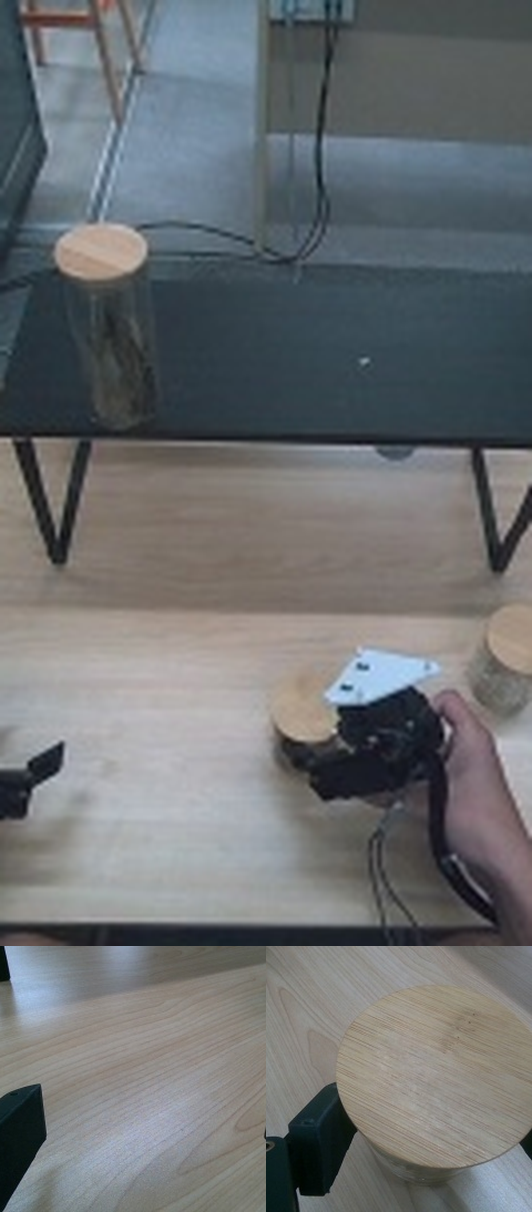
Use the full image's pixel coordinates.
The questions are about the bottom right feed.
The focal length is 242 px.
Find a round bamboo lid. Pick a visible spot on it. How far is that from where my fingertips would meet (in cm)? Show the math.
Where the fingertips would meet: pixel (432, 1093), depth ≈ 11.2 cm
Round bamboo lid: pixel (438, 1074), depth ≈ 7.7 cm
Ahead = object depth - fingertip depth = 7.7 - 11.2 = -3.5 cm
Right of the fingertips ≈ -0.1 cm
Down from the fingertips ≈ -0.8 cm
Straight-line distance = √(ahead² + right² + down²) = √((-3.5)² + (-0.1)² + (-0.8)²) = 3.6 cm
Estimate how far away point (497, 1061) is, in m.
0.08
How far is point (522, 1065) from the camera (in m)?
0.08
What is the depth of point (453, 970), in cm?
27.6
